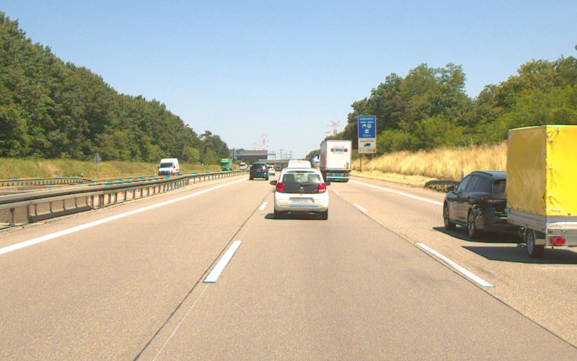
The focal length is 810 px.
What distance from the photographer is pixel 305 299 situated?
9.52 m

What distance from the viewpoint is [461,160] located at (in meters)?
64.2

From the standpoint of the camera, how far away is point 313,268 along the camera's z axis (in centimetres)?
1239

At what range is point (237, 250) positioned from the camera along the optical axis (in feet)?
48.6

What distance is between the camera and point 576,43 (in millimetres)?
66589

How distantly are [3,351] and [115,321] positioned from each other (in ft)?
4.69

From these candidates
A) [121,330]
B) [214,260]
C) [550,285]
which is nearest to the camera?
[121,330]

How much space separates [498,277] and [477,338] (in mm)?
4348

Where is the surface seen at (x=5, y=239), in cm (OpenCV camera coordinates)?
(-576, 114, 1677)

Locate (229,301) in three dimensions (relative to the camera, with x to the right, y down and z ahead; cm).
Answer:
(-67, 130, 923)

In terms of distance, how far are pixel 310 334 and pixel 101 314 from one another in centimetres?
229

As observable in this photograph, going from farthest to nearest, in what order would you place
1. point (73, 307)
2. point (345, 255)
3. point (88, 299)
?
point (345, 255), point (88, 299), point (73, 307)

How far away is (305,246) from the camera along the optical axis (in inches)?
621

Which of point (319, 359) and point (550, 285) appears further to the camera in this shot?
point (550, 285)

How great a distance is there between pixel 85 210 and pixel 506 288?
18.3 metres

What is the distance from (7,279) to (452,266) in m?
6.77

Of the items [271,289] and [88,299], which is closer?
[88,299]

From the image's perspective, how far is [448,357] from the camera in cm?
662

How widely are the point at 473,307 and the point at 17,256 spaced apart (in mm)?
8086

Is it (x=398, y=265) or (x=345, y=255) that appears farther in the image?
(x=345, y=255)

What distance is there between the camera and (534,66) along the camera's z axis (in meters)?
77.0

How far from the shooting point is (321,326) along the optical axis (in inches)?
311

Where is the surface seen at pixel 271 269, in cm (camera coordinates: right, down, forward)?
(-25, 127, 1233)
